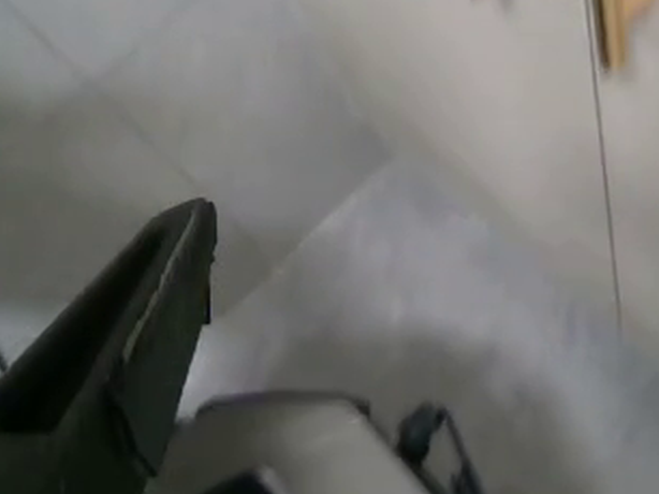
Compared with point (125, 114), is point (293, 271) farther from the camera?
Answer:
yes
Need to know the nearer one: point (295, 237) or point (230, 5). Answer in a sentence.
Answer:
Point (230, 5) sits closer.
